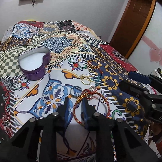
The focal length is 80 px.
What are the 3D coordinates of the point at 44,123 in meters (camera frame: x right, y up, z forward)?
(-0.035, -0.042, 0.060)

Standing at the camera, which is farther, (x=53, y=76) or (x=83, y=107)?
(x=53, y=76)

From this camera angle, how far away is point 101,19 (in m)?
1.310

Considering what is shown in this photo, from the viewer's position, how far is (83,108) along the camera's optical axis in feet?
0.347

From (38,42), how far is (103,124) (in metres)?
0.336

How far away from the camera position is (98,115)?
0.245 ft

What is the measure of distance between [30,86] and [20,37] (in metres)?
0.380

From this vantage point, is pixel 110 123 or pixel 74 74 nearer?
pixel 110 123

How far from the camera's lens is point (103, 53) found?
0.943 ft

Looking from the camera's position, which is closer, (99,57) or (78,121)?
(78,121)

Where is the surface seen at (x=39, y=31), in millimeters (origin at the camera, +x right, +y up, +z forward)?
(-288, 353, 404)

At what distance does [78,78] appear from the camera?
0.156 metres

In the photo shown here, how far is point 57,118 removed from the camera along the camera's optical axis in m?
0.071

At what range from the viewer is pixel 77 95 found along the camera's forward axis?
0.426ft

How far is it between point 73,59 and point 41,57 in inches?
3.55

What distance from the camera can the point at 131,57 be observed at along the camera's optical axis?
1026mm

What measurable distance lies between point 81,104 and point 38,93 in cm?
9.5
